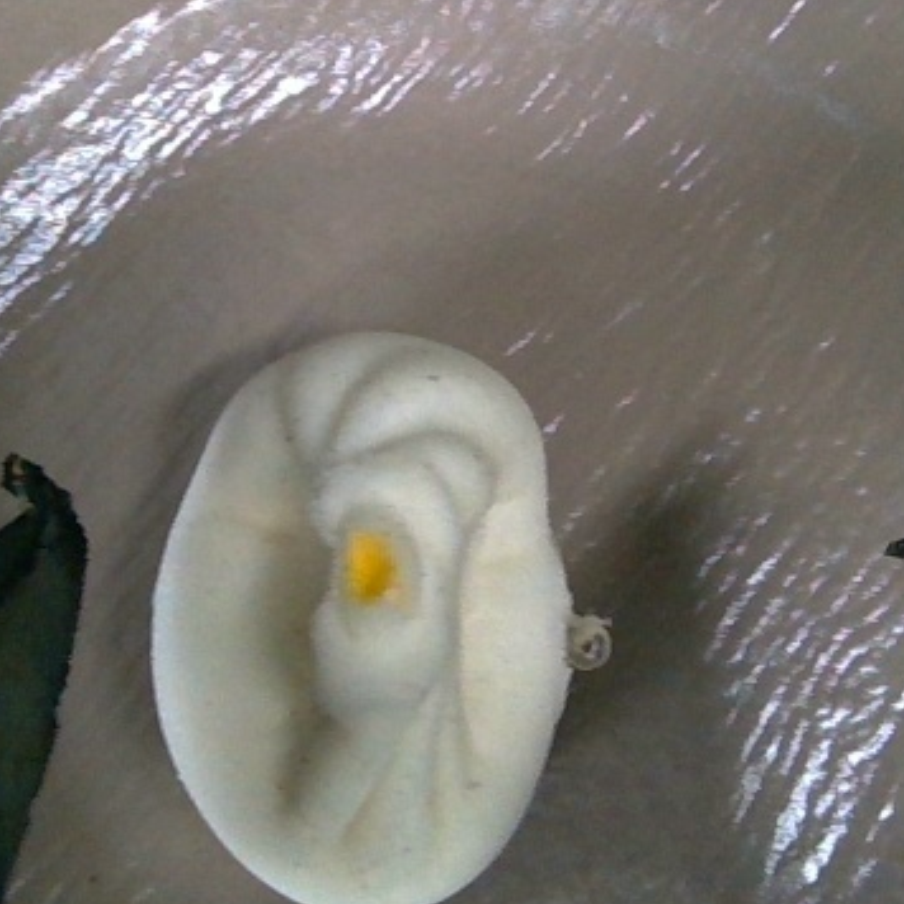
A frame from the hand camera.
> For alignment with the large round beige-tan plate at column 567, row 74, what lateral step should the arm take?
That's 1.5 centimetres right.
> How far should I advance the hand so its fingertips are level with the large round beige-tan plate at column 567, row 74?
Roughly 7.3 centimetres.
